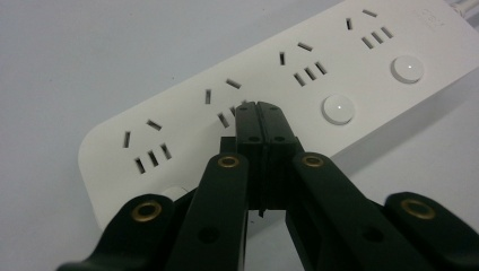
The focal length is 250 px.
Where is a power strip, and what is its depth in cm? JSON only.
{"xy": [345, 73], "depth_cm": 12.0}
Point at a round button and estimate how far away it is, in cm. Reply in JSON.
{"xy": [338, 106], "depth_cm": 11.3}
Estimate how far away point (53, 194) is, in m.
0.135
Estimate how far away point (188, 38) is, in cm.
16.8
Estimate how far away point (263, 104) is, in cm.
11.2
